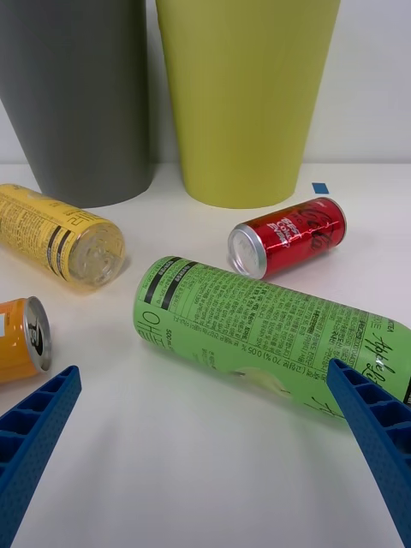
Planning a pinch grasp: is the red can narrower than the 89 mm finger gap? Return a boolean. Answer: true
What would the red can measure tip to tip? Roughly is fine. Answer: approximately 116 mm
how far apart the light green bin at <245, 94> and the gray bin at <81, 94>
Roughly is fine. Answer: approximately 171 mm
